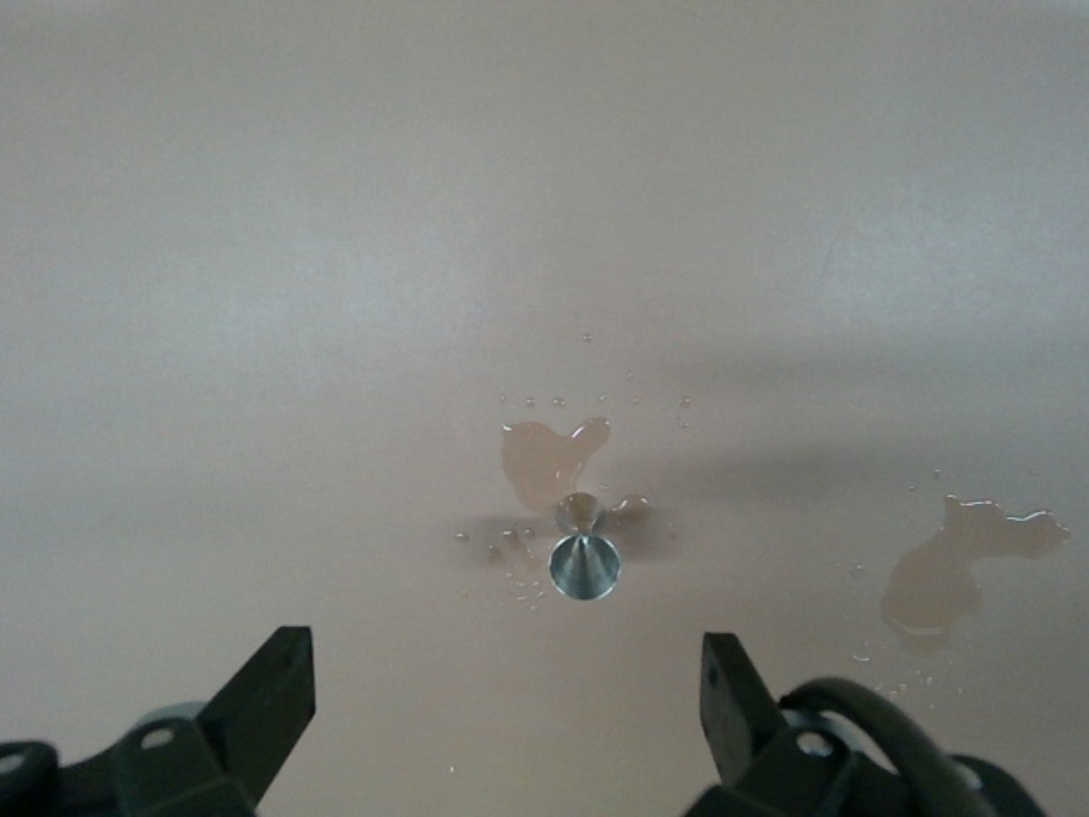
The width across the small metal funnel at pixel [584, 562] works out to 47 millimetres.
